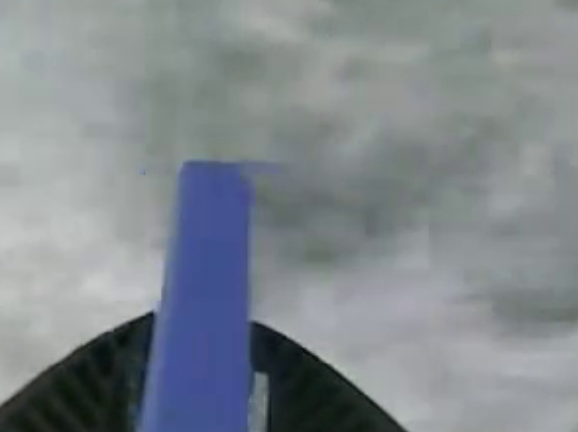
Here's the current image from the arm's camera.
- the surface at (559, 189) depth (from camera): 4.8 inches.
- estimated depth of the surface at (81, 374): 4.3 inches.
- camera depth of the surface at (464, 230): 4.9 inches.
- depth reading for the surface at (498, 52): 4.4 inches.
